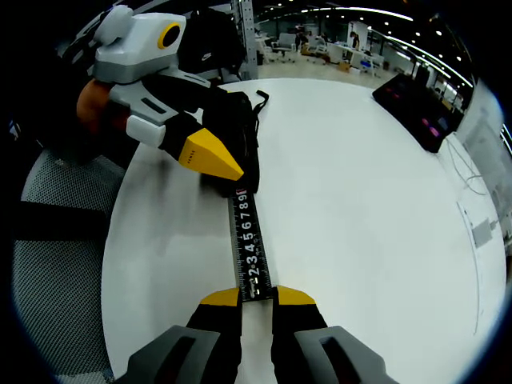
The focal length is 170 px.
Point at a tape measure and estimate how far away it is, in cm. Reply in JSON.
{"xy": [254, 284], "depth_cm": 10.7}
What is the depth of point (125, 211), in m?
0.185
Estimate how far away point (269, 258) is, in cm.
14.3
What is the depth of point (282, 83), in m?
0.344
